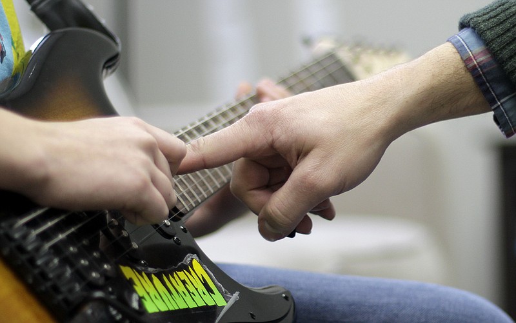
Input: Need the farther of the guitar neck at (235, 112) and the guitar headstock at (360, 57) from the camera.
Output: the guitar headstock
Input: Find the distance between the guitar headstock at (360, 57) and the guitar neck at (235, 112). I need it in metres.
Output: 0.378 metres
